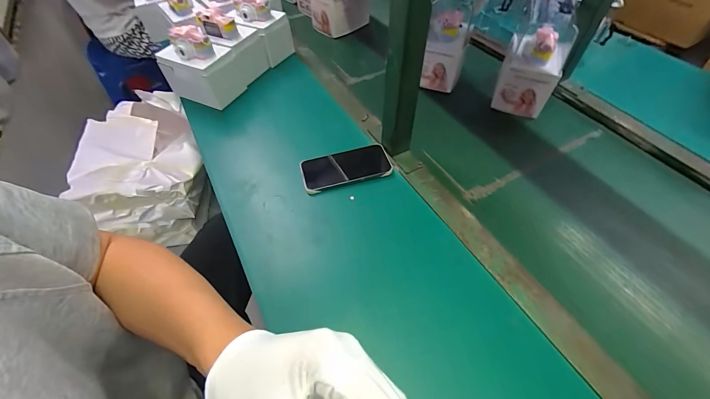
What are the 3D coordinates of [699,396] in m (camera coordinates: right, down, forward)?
(0.410, 0.234, 0.369)

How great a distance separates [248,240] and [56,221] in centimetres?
24.8

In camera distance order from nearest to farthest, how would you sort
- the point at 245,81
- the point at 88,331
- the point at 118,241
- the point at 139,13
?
1. the point at 88,331
2. the point at 118,241
3. the point at 245,81
4. the point at 139,13

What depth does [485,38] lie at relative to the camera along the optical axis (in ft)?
3.068

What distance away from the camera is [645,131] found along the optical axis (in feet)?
2.020

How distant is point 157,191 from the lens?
3.676 feet

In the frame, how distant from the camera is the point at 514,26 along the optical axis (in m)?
0.900

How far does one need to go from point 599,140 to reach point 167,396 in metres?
0.830

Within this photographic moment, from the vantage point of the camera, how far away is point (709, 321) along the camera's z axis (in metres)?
0.406

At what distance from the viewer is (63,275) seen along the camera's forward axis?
0.248 m

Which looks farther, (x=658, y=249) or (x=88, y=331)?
(x=658, y=249)

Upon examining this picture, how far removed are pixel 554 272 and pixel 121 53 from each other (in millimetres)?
1817

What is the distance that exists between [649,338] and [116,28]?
75.14 inches

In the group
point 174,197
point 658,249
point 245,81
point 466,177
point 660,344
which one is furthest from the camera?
point 174,197

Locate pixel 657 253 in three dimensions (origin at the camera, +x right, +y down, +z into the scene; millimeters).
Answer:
(445, 80, 456)

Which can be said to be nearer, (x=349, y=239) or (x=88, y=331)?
(x=88, y=331)

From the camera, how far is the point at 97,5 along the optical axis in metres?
1.301

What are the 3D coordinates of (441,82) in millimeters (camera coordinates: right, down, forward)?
(194, -260, 691)

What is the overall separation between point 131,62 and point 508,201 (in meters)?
1.692

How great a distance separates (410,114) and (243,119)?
0.379 meters

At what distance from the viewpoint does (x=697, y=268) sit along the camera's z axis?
43.8 cm

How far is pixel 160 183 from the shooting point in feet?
3.694

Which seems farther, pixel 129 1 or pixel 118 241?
pixel 129 1
